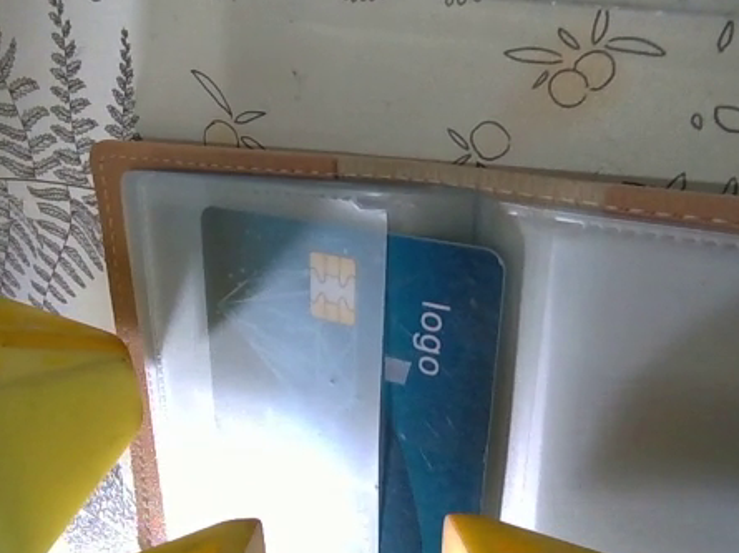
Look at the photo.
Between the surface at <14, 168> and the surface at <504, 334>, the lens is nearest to the surface at <504, 334>.
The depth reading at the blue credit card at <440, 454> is 100 millimeters.
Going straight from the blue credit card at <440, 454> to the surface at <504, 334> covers 23 millimeters.
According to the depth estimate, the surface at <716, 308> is 83 millimeters from the camera.
